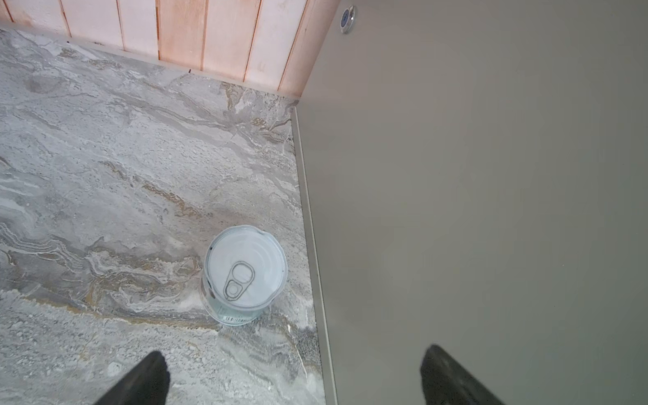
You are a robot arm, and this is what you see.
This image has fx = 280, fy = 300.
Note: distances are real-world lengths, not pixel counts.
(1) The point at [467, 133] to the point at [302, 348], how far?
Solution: approximately 238 millimetres
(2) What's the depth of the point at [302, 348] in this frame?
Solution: approximately 285 millimetres
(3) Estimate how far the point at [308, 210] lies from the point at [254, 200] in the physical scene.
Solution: approximately 71 millimetres
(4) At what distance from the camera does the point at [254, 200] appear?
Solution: approximately 349 millimetres
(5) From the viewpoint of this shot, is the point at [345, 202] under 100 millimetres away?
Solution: no
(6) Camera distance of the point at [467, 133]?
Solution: approximately 168 millimetres
